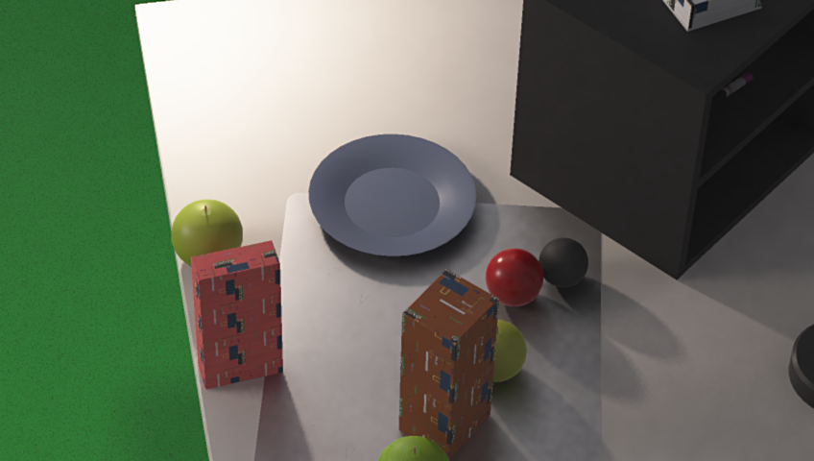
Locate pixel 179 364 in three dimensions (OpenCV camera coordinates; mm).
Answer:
(-357, 211, 3749)

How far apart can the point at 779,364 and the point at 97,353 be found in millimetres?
1413

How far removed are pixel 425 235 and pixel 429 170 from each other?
10.8cm

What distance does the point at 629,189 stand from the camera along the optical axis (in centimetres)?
272.4

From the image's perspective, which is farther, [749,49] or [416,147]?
[416,147]

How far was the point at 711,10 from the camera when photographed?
2.598 m

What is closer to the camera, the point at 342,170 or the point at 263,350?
the point at 263,350

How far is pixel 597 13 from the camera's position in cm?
262.2

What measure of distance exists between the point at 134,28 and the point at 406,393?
73.64 inches

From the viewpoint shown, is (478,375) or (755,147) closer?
(478,375)

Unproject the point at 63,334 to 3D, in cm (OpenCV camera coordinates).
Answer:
(-54.5, 16.6, 378.5)

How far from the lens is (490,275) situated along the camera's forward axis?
2.695 m

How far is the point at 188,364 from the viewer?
12.300 feet

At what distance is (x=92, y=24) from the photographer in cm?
427.6

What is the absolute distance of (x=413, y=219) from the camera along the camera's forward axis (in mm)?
2809

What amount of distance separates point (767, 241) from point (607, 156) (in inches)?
9.29

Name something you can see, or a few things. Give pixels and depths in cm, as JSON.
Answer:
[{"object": "ball", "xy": [514, 277], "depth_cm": 267.9}]

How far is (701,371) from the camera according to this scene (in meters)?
2.668
